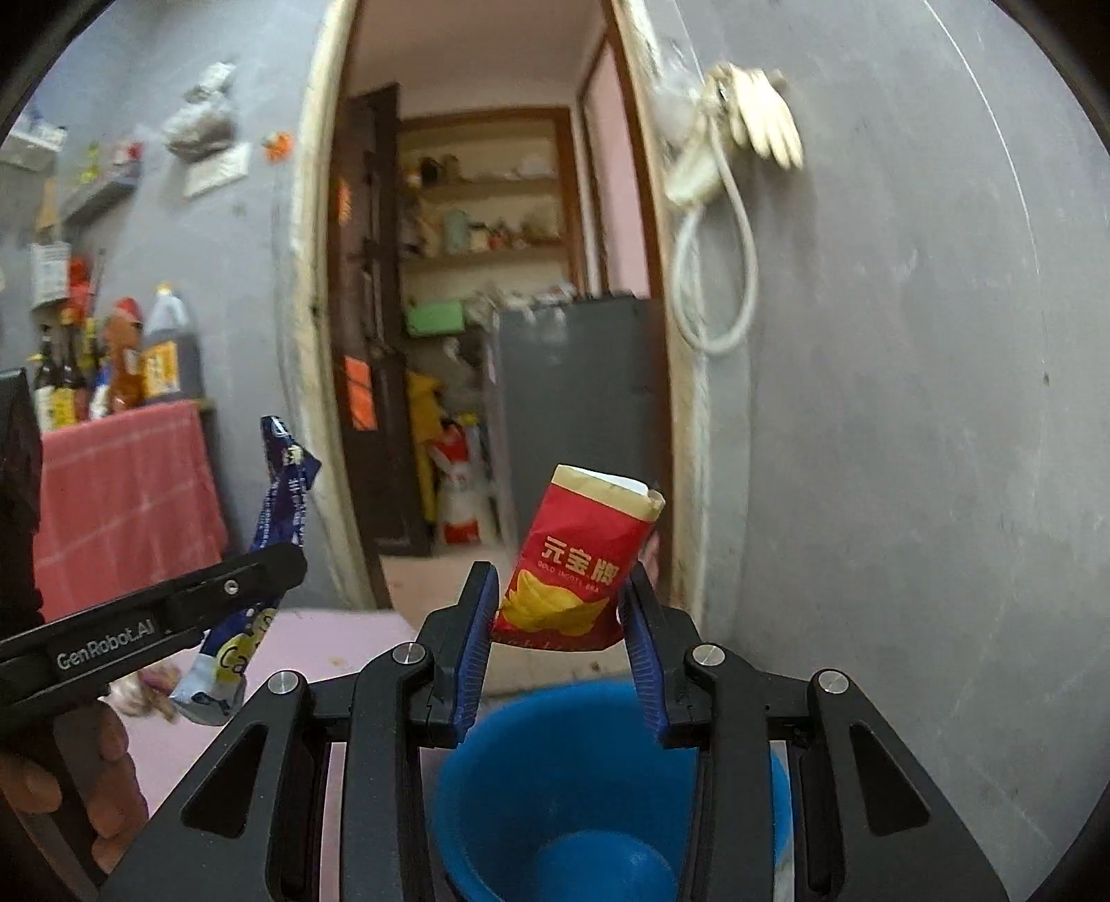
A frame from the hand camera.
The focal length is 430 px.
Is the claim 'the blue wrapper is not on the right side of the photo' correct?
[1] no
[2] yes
2
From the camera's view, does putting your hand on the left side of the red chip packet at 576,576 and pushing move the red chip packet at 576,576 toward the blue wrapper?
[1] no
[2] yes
1
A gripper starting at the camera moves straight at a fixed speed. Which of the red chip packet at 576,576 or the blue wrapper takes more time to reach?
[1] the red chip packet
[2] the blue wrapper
2
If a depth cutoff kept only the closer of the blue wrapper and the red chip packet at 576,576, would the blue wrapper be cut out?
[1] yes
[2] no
1
